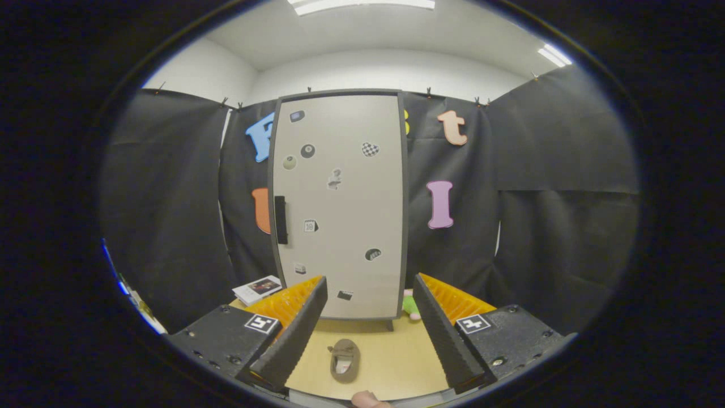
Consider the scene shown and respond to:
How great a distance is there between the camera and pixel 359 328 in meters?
0.586

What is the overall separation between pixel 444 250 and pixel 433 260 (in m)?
0.111

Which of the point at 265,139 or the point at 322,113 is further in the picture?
the point at 265,139

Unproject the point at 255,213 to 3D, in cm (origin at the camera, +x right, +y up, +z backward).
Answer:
(-77.3, -2.0, -111.1)

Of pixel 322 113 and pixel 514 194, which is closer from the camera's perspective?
pixel 322 113

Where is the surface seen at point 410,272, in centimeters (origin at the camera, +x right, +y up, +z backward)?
(29.7, -48.6, -119.2)

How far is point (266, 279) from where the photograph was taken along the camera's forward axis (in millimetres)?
741

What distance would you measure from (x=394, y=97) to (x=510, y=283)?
4.015ft

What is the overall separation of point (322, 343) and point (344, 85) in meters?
1.950

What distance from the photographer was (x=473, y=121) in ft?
3.169

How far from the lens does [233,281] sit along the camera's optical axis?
1.086 meters

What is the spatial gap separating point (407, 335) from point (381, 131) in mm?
783

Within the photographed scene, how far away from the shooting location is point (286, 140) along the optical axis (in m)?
0.458

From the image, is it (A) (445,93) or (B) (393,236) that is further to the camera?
(A) (445,93)

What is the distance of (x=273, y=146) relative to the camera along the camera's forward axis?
1.503 ft

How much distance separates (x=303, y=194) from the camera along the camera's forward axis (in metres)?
0.476

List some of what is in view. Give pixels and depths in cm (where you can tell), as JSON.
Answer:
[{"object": "small brown shoe", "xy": [344, 360]}, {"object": "dark vertical handle", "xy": [280, 220], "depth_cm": 46.9}, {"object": "shoe cabinet", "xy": [340, 204], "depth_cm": 48.0}]

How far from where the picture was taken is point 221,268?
100.3 centimetres
